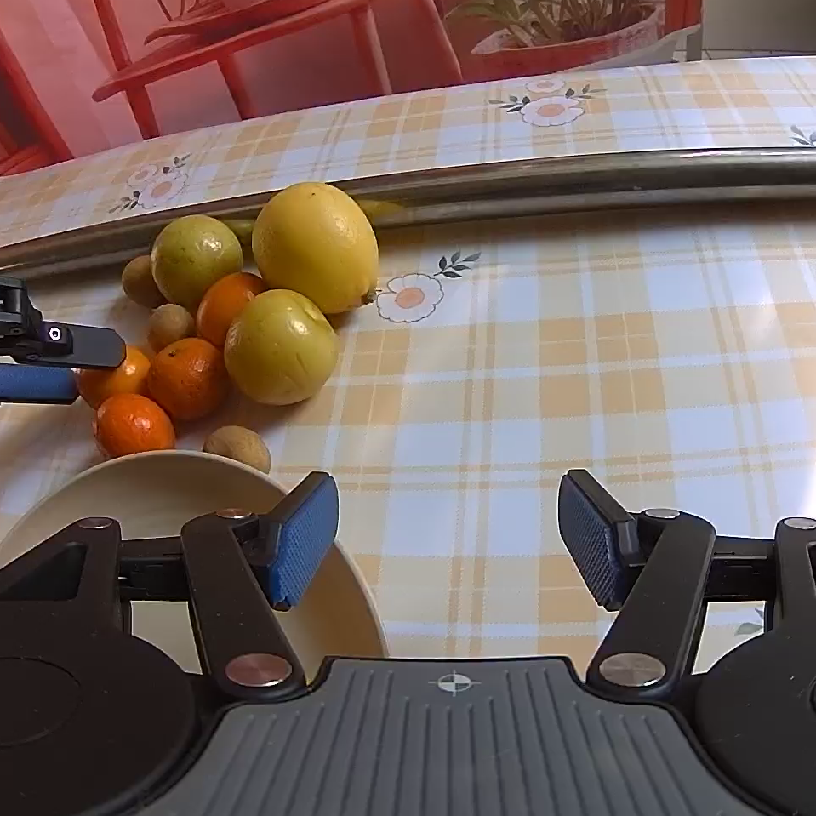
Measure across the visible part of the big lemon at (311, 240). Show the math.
True span: about 5.9 cm
Edges: (259, 215), (377, 273)
Apparent span = sqrt((377 - 259)^2 + (273 - 215)^2) = 131 px
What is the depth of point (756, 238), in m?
0.274
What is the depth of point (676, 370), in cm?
24.1
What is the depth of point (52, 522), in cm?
22.5
